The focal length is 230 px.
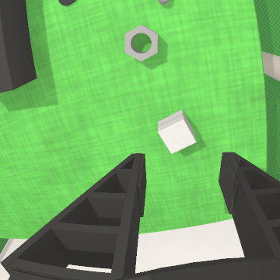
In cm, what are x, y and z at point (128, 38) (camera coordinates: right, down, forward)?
(-1.2, -9.8, 21.0)

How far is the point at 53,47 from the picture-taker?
0.773ft

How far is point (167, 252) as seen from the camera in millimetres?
481

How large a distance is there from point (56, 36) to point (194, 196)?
27.1 cm

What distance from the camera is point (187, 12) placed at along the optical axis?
0.206m

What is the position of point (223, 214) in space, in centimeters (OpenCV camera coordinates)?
(12.6, 11.4, 32.3)

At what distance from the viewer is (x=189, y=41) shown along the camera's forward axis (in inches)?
8.66

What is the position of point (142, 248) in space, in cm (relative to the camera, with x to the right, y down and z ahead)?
(0.0, 25.9, 51.1)

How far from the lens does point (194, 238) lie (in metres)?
0.494

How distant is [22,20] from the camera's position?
211 millimetres

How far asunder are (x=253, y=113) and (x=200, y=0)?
0.142 m

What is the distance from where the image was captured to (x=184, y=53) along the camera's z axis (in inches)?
8.91

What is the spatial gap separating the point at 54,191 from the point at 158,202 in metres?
0.160

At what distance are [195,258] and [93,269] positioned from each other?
241mm

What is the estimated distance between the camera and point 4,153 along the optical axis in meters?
0.312

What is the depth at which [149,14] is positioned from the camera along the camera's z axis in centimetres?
21.1
